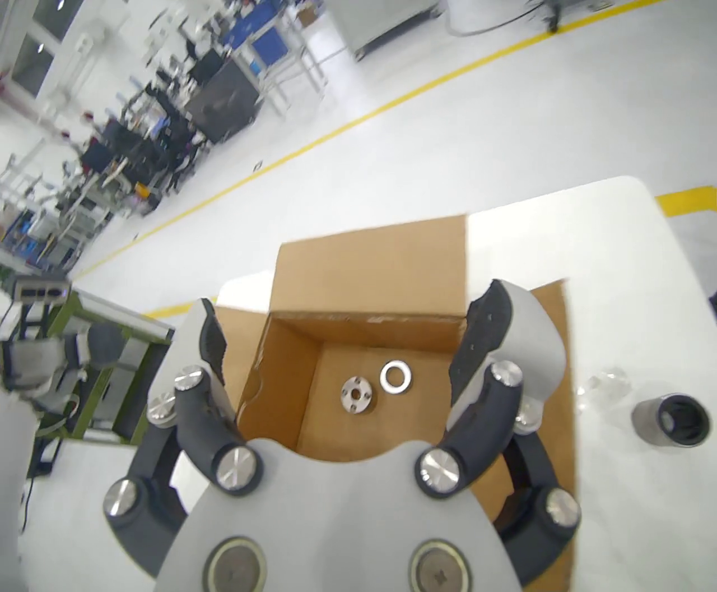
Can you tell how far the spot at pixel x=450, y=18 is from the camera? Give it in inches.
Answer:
The estimated depth of the spot at pixel x=450, y=18 from the camera is 90.2 in.
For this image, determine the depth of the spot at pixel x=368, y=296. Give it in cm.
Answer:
Relative to the camera, the spot at pixel x=368, y=296 sits at a depth of 33.7 cm.
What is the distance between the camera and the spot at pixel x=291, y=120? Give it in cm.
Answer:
The spot at pixel x=291, y=120 has a depth from the camera of 294.6 cm.
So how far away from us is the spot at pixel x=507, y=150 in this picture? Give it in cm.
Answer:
The spot at pixel x=507, y=150 lies at roughly 129.8 cm from the camera.
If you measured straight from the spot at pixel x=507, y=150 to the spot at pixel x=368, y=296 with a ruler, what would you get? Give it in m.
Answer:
Measured in 3D, the distance from the spot at pixel x=507, y=150 to the spot at pixel x=368, y=296 is 1.435 m.
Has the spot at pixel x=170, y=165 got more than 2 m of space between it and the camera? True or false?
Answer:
True
